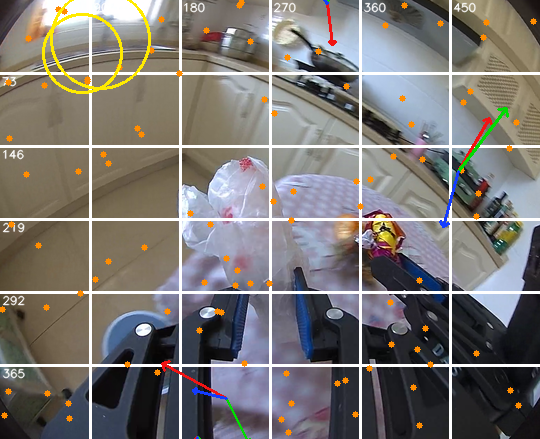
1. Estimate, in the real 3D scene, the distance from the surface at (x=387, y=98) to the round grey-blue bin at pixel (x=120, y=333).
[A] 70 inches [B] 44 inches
A
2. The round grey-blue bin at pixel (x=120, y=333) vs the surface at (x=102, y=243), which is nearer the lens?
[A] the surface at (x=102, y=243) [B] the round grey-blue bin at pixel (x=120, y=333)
B
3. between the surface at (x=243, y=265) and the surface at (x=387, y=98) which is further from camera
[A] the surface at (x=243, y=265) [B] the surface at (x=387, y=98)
B
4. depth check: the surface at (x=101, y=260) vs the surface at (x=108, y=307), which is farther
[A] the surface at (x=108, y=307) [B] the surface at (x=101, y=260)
B
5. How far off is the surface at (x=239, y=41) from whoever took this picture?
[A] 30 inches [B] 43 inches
B
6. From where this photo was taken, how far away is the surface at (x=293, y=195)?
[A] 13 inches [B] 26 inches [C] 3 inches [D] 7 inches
A
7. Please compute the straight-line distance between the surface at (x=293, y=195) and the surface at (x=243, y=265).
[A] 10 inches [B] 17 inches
A
